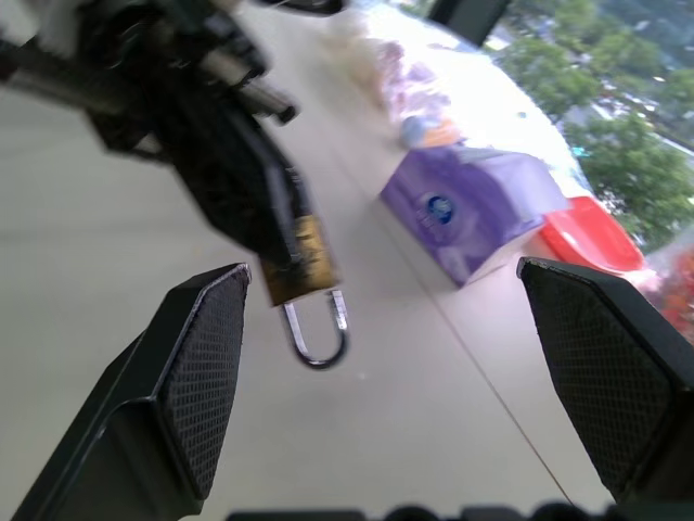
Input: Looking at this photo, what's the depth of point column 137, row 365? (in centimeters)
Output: 6.3
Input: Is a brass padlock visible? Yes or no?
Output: yes
